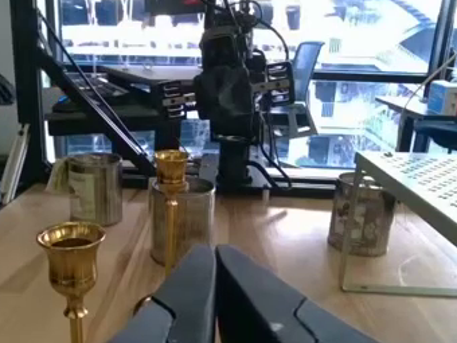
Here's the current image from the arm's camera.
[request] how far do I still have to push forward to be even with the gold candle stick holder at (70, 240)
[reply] 0.098 m
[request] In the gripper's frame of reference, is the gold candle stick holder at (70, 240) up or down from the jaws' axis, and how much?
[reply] down: 0.047 m
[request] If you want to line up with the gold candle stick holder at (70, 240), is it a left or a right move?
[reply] left
